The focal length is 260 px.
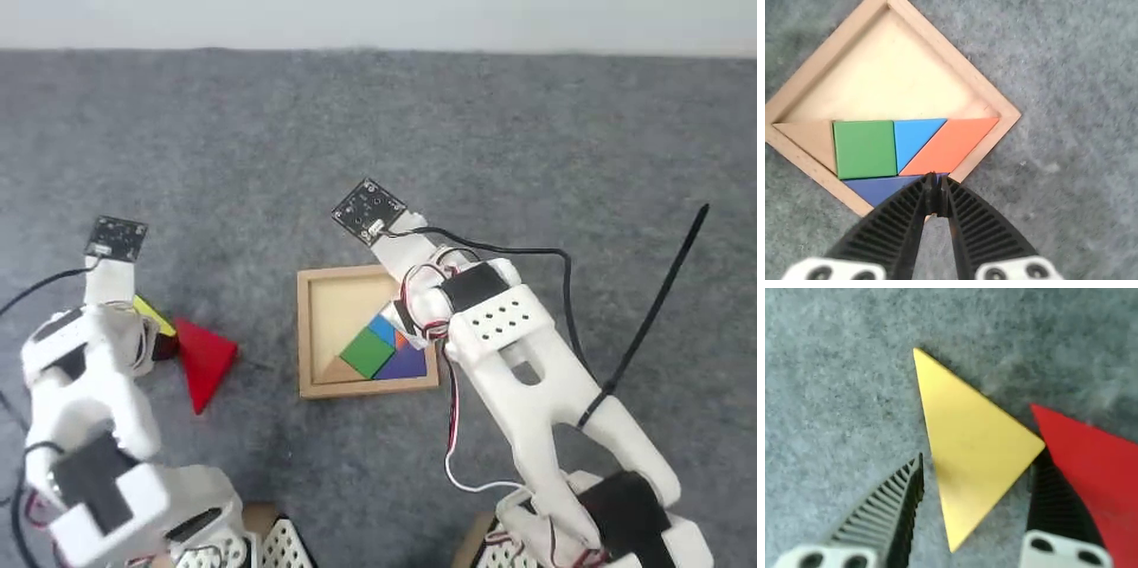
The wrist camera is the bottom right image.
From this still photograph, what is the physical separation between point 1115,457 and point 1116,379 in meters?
0.03

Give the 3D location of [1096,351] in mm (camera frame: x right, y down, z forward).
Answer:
(56, -30, 102)

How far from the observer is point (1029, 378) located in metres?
0.11

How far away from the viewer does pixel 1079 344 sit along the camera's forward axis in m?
0.10

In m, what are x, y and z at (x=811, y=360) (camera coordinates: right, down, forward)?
(-0.068, -0.034, 0.129)

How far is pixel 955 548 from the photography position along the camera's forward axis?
127 mm

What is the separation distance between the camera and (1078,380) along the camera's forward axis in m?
0.10

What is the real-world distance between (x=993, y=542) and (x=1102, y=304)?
11.0 centimetres

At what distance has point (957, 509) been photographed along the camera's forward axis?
12.3 cm

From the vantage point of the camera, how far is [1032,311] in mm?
103

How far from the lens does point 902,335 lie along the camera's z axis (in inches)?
4.56

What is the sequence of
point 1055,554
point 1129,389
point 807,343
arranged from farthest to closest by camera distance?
1. point 807,343
2. point 1129,389
3. point 1055,554

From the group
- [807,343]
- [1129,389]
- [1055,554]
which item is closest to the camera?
[1055,554]

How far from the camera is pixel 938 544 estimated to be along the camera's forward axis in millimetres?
134

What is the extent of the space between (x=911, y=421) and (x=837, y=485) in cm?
5.5

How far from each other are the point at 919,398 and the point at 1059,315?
2.60 inches

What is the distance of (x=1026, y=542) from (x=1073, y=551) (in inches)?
0.49

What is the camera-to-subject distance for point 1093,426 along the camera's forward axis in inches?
4.23

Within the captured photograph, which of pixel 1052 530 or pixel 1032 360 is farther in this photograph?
pixel 1032 360

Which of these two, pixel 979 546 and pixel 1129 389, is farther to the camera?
pixel 979 546

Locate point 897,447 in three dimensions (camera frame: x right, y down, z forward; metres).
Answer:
(-0.026, 0.009, 0.128)

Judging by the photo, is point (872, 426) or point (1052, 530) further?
point (872, 426)

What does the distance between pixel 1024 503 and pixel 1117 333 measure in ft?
0.26
